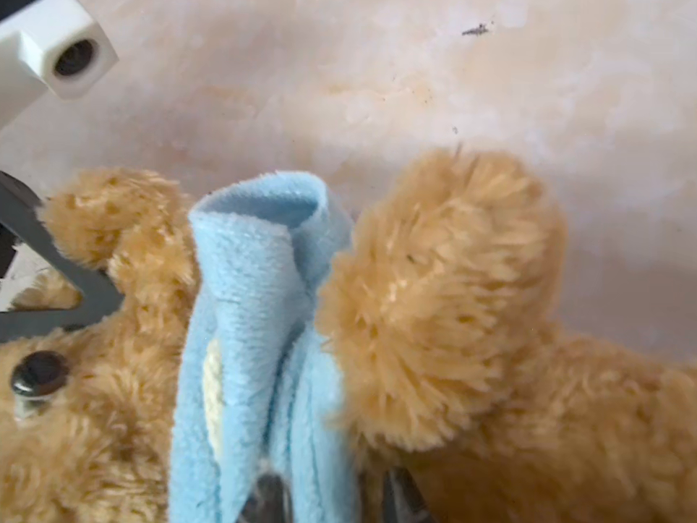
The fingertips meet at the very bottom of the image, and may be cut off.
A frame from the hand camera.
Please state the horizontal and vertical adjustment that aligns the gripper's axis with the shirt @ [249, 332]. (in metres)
left 0.016 metres, up 0.021 metres
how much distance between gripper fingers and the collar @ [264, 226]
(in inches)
approximately 2.1 inches
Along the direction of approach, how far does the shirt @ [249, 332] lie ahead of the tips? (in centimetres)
approximately 2.0 centimetres
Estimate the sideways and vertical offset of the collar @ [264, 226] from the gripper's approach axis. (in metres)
left 0.013 metres, up 0.037 metres
